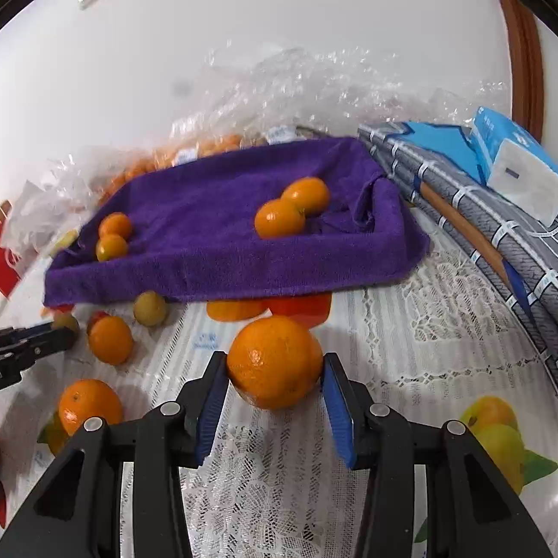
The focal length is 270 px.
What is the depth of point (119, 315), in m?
0.190
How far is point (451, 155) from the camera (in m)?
0.199
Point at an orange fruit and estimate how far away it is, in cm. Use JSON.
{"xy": [275, 357], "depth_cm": 9.6}
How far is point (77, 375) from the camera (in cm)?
15.5
